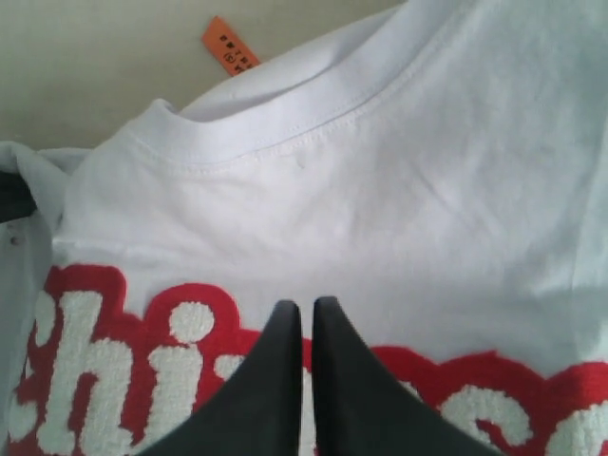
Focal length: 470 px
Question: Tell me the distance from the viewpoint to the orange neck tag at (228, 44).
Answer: approx. 8.5 inches

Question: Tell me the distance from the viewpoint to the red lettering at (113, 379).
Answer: approx. 7.1 inches

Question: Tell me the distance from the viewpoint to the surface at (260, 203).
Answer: approx. 7.1 inches

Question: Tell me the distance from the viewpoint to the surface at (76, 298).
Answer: approx. 7.6 inches

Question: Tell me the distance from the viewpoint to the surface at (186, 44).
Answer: approx. 9.0 inches

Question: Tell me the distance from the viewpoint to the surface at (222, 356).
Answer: approx. 7.1 inches

